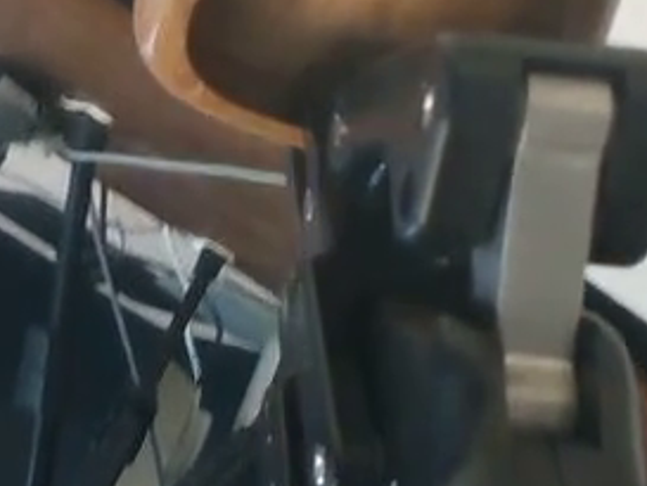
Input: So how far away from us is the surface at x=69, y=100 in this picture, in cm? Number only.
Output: 97.3
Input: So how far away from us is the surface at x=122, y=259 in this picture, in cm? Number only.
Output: 152.0
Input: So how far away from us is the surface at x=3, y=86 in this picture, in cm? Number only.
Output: 95.5
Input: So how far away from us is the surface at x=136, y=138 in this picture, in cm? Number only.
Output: 98.5
